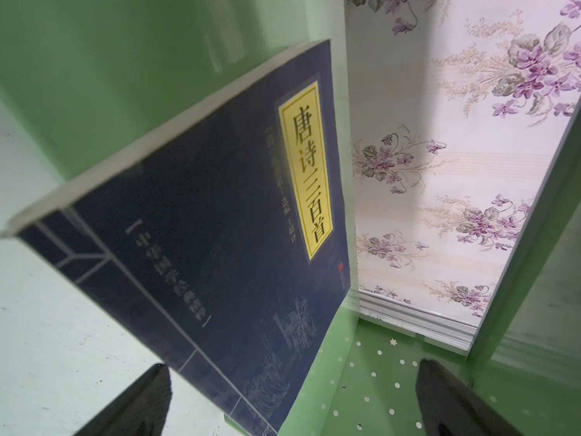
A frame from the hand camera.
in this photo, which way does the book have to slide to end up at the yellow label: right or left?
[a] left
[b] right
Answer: b
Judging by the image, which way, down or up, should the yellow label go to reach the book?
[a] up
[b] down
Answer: b
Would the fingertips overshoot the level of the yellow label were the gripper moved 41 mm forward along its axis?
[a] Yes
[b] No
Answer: b
